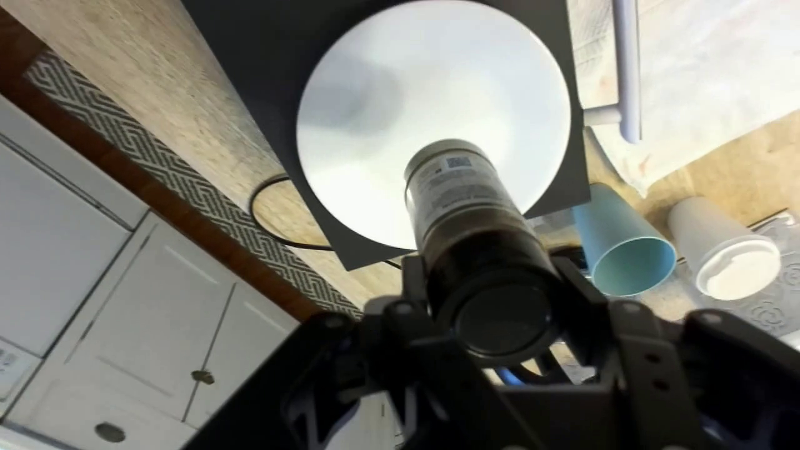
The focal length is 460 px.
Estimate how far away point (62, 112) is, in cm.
141.0
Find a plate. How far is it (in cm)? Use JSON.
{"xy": [440, 72], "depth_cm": 26.8}
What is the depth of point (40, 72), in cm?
133.9
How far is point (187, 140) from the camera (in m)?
0.527
